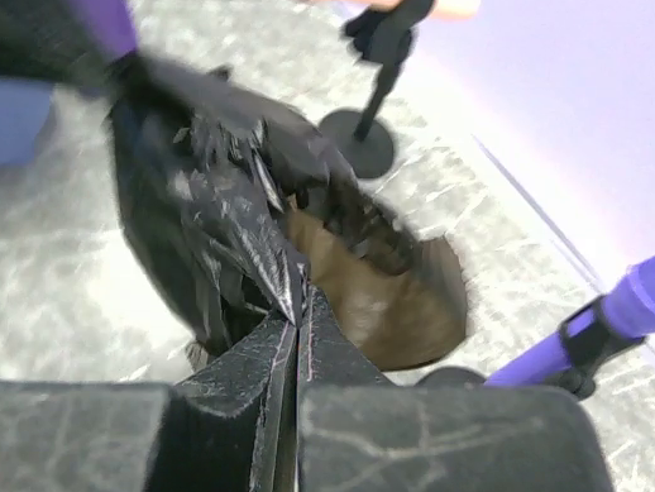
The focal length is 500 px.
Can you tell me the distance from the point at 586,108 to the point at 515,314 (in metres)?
0.256

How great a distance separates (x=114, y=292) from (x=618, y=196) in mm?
581

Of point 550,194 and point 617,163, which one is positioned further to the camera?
point 550,194

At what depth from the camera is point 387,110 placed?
2.312ft

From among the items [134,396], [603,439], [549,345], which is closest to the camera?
[134,396]

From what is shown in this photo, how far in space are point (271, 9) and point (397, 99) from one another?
0.782 ft

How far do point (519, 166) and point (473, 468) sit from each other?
28.44 inches

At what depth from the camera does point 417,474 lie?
1.19 inches

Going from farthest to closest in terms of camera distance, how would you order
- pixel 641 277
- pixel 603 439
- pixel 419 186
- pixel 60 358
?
pixel 419 186 > pixel 603 439 > pixel 60 358 > pixel 641 277

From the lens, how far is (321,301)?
0.130 m

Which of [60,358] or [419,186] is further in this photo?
[419,186]

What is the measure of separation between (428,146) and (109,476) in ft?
2.290

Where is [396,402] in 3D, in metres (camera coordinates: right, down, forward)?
(0.005, 0.010, 0.033)

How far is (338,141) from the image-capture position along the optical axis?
24.95 inches

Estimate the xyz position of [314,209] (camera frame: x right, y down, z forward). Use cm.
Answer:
(-0.5, -1.3, 17.1)

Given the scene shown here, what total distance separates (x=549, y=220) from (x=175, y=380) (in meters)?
0.527

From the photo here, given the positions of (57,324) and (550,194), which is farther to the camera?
(550,194)

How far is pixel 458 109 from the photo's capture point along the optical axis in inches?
28.72

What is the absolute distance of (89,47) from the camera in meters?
0.231

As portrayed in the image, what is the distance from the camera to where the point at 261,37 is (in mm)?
711

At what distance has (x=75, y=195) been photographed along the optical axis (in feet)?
1.732

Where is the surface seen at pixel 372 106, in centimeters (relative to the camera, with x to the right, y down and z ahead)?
(5.3, -16.6, 59.0)

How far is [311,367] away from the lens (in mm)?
86
